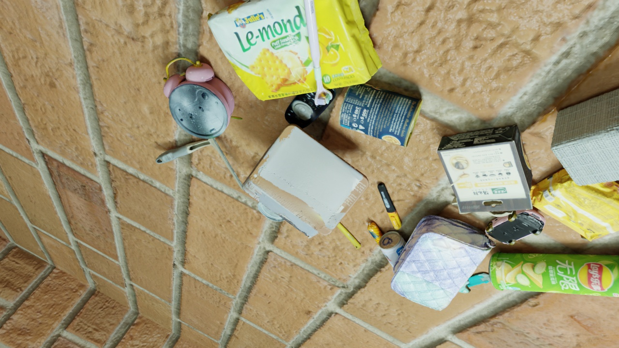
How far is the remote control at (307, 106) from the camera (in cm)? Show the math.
Edges: (333, 88), (298, 126)
Actual size across the line of sight ≈ 8.7 cm
Size in the image = √((333 - 298)² + (126 - 88)²) = 52 px
Focal length ≈ 440 px
Distance = focal length × actual size / size in the image = 440 × 8.7 / 52 = 73.6 cm
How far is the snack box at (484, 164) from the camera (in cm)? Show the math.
Edges: (444, 169), (531, 169)
Actual size across the line of sight ≈ 13.4 cm
Size in the image = 531 - 444 = 87 px
Distance = focal length × actual size / size in the image = 440 × 13.4 / 87 = 67.8 cm
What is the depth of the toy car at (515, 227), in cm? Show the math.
Edges: (487, 235), (543, 216)
Actual size across the line of sight ≈ 10.1 cm
Size in the image = √((543 - 487)² + (235 - 216)²) = 59 px
Distance = focal length × actual size / size in the image = 440 × 10.1 / 59 = 75.3 cm
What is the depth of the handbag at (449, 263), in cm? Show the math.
Edges: (467, 223), (411, 301)
Actual size across the line of sight ≈ 18.6 cm
Size in the image = √((467 - 411)² + (301 - 223)²) = 96 px
Distance = focal length × actual size / size in the image = 440 × 18.6 / 96 = 85.3 cm
